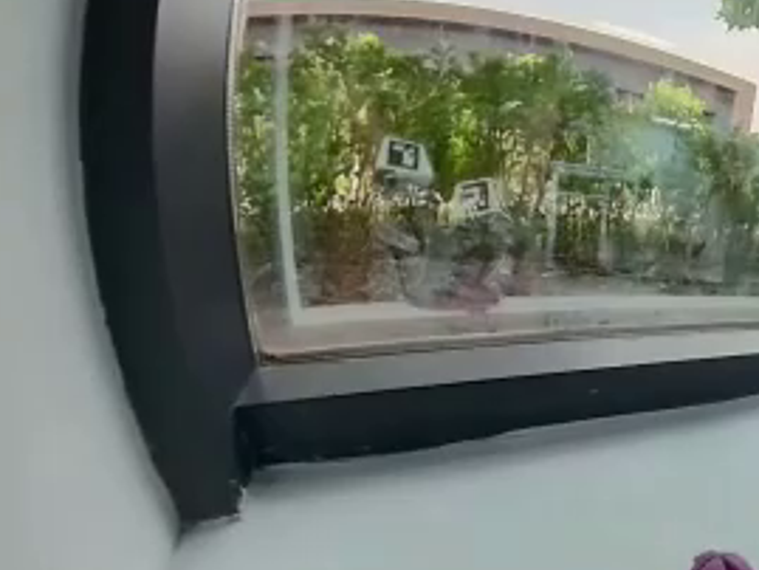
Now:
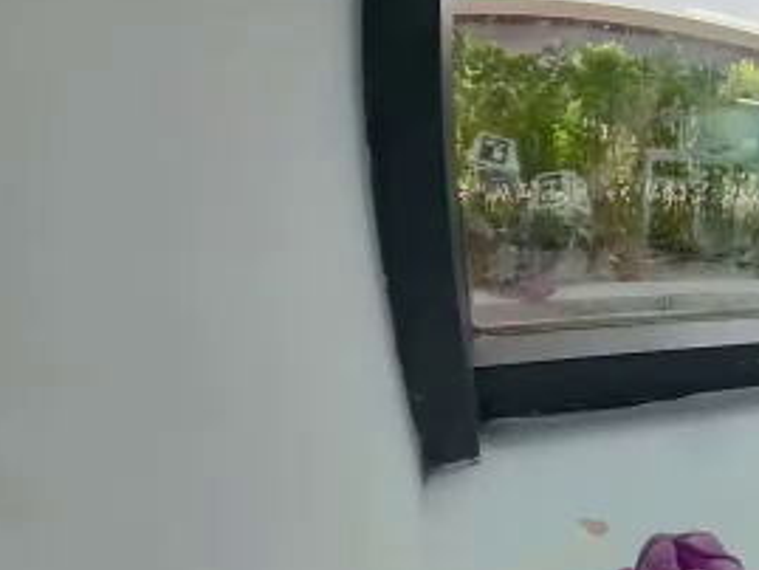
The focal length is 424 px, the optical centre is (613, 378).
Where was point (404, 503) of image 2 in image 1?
out of view
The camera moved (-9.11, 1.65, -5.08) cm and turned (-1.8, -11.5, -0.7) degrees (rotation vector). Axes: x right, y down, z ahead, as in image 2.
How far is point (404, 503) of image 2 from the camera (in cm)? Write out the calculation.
Same point in image 1: out of view, so can't triangulate
Depth by eye ≈ 23.3 cm
